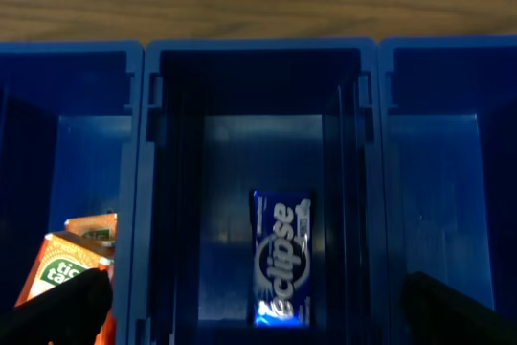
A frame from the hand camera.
Am I to the right of the blue pack located at (282, 258), meaning I should slide left?
[1] Yes
[2] No
2
Still short of the blue pack located at (282, 258) after the jaws advance 37 mm straight ahead?
[1] No
[2] Yes
2
